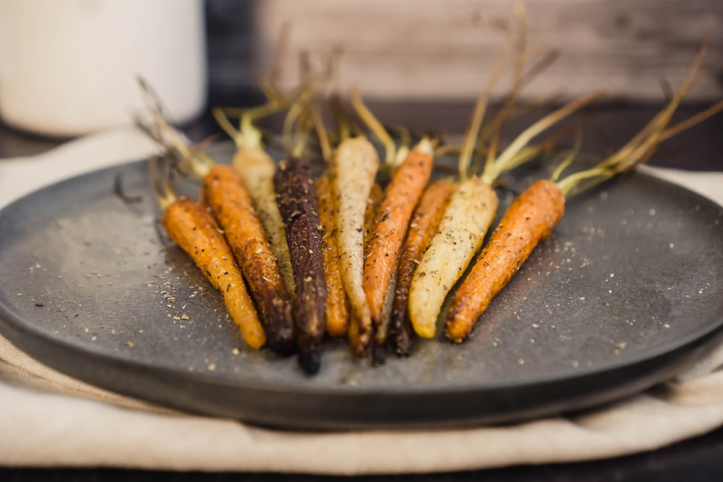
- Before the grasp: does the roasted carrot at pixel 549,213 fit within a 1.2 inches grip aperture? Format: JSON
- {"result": true}
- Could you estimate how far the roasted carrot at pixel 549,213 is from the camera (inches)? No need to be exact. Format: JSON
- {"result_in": 15}
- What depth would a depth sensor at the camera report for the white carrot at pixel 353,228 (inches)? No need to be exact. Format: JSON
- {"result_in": 14}
